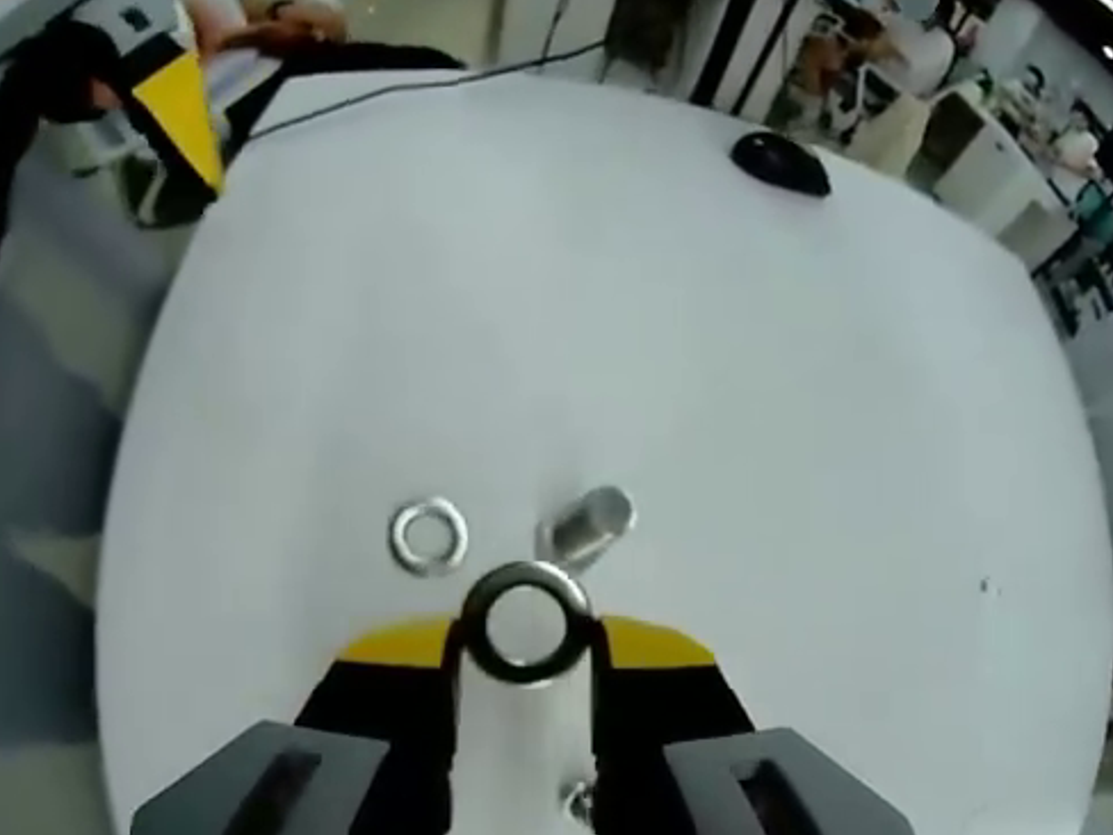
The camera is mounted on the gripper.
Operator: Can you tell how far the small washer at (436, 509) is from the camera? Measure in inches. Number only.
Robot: 8.3
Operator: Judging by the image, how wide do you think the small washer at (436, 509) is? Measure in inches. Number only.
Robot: 1.3
